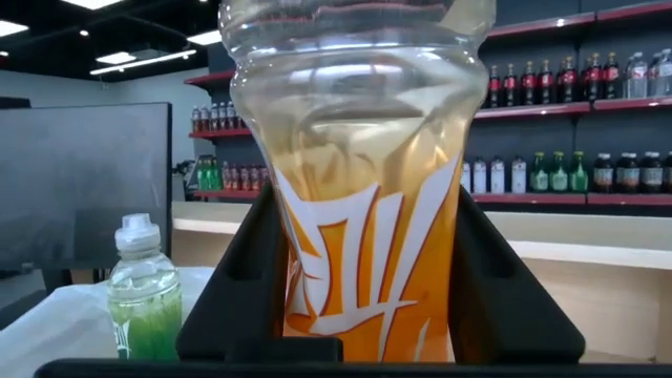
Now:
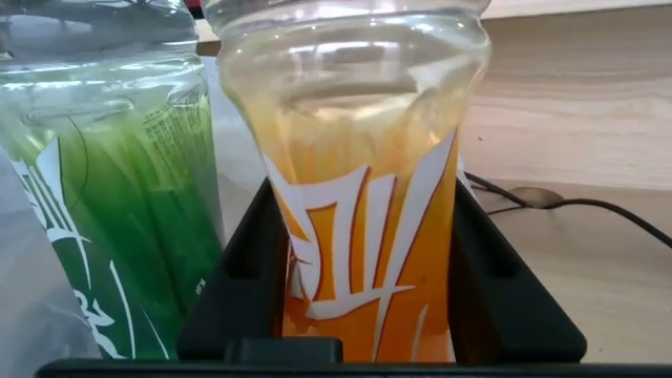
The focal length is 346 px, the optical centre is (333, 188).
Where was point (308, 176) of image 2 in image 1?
moved
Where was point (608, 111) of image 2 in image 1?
hidden
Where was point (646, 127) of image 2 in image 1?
hidden
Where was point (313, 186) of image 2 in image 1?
moved
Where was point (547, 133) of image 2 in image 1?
hidden
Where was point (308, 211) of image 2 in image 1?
moved
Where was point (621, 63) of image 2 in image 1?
hidden
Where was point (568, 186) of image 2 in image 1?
hidden
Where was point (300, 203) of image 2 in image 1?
moved
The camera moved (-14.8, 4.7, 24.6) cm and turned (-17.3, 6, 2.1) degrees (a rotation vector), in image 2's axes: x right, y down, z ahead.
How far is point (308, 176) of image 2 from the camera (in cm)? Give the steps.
In image 1: it moved, so can't triangulate
Depth ≈ 7.6 cm
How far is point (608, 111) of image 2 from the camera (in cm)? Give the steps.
In image 1: hidden, so can't triangulate
Depth ≈ 32.8 cm
